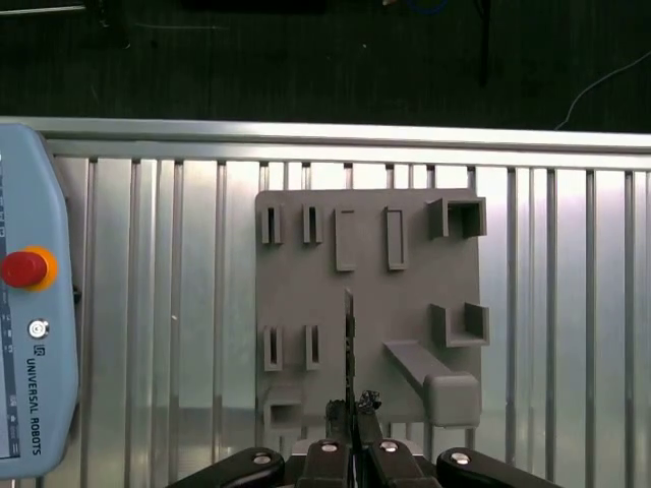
I'm wondering how far the spot at pixel [178, 161] is from the spot at pixel [304, 356]. Measure in centimetres.
distance from the spot at pixel [304, 356] to the spot at pixel [178, 161] is roughly 22 cm
Determine the distance from the spot at pixel [153, 221] to the spot at pixel [269, 225]. Measure in centimetres.
Measured in 3D, the distance from the spot at pixel [153, 221] to the spot at pixel [269, 225] is 11 cm.
Need depth of the spot at pixel [595, 93] from the camera. Measure in centimetres.
Looking through the camera, the spot at pixel [595, 93] is about 123 cm away.
Camera distance of the spot at pixel [102, 39]? Measure in centimetres.
Along the camera's viewing axis, the spot at pixel [102, 39] is 116 cm out.
The spot at pixel [595, 93] is how far from the spot at pixel [102, 39]? Measure in centimetres.
distance from the spot at pixel [102, 39] to the spot at pixel [595, 93] is roughly 149 cm
I'd like the distance from the camera to the spot at pixel [178, 161]. Measure in centimetres.
Relative to the camera, the spot at pixel [178, 161] sits at a depth of 37 cm.
